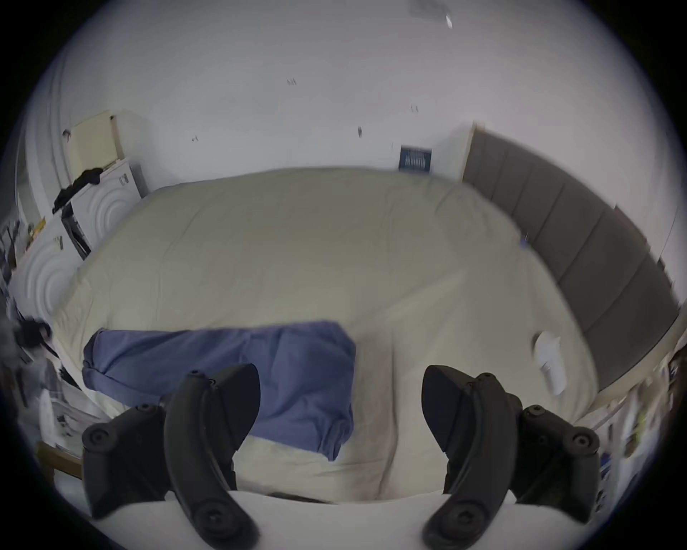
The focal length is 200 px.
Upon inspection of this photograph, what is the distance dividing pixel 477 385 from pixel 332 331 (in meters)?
0.26

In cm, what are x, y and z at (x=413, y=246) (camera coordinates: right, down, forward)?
(17.4, -7.4, 48.9)

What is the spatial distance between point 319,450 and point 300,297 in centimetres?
26.3

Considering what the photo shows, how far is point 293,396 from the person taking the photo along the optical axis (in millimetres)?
218

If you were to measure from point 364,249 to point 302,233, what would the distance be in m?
0.17

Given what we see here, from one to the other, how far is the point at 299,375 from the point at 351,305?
0.17 metres

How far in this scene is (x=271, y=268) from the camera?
0.43m

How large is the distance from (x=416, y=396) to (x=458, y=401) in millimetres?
243

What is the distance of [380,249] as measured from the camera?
47.8 centimetres

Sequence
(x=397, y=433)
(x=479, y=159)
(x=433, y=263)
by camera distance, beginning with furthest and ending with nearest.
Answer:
(x=479, y=159), (x=433, y=263), (x=397, y=433)

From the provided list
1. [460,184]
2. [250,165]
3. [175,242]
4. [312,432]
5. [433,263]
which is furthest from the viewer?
[250,165]

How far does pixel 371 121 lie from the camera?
2.727 ft

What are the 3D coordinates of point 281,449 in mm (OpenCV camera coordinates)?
(-80, 222, 190)

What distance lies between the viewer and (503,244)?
48.6 cm

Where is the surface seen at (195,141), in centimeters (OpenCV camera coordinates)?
(-89.3, -80.4, 83.2)

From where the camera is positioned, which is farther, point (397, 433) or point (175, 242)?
point (175, 242)

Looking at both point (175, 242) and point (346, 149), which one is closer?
point (175, 242)

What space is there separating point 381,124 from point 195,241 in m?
0.98

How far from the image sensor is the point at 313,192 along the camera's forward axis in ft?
2.31

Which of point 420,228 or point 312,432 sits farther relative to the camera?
point 420,228

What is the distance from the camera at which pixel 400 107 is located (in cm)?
76.7

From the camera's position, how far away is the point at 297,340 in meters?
0.27

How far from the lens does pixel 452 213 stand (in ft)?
2.02
